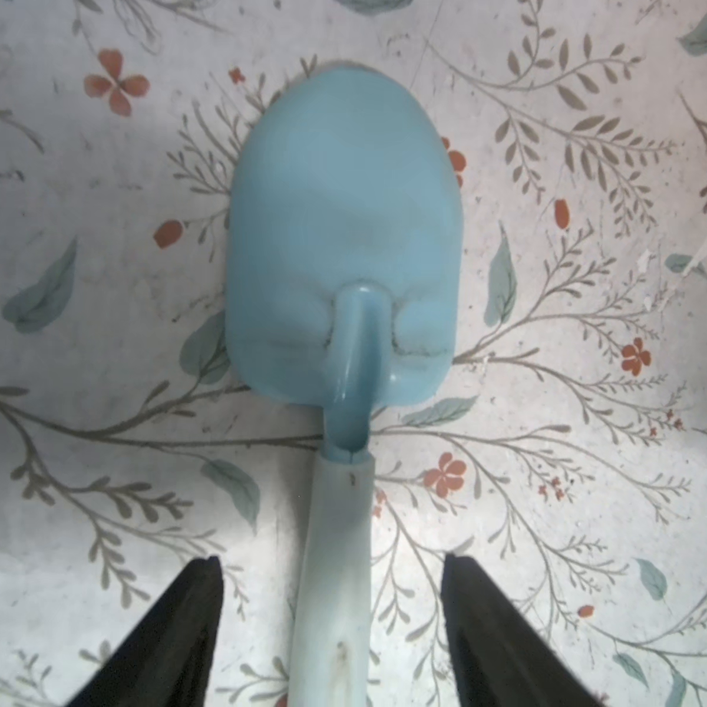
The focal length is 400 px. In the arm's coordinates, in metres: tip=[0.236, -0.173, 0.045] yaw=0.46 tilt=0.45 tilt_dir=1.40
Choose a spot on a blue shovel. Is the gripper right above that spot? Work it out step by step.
Blue shovel: at (344, 212)
Where the gripper would land: (305, 529)
Gap right in the picture ≈ 0.011 m
Gap up in the picture ≈ 0.084 m
Picture right, in the arm's axes = (cos(yaw), sin(yaw)) = (cos(0.46), sin(0.46)) = (0.896, 0.444)
Picture up, in the arm's axes = (-sin(yaw), cos(yaw)) = (-0.444, 0.896)
Move = gap right × picture right + gap up × picture up = 0.011 × (0.896, 0.444) + 0.084 × (-0.444, 0.896) = (-0.027, 0.080) m
Goal = tip + move = (0.236, -0.173) + (-0.027, 0.080) = (0.209, -0.093) m
Length of the move = √((-0.027)² + 0.080²) = 0.084 m
Lined up (within 0.02 m)? 0.084 ≥ 0.02, so no
